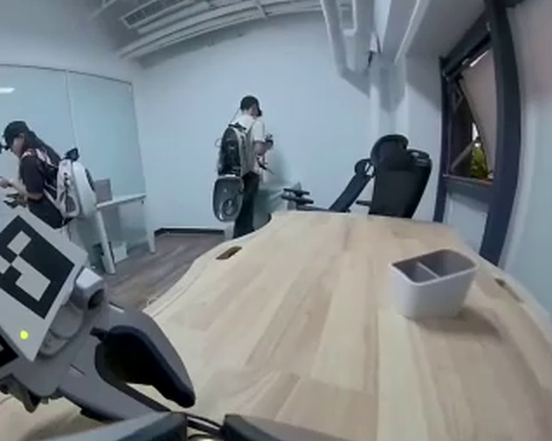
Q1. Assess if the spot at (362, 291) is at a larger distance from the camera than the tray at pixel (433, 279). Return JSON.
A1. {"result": true}

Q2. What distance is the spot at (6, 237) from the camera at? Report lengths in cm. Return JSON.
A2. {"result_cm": 9.9}

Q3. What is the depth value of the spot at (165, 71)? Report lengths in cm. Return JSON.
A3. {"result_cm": 352.7}

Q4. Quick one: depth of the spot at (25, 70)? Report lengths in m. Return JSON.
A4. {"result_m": 1.889}

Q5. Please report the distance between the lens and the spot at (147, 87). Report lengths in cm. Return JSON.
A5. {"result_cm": 360.7}

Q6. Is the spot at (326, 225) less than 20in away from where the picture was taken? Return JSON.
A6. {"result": false}

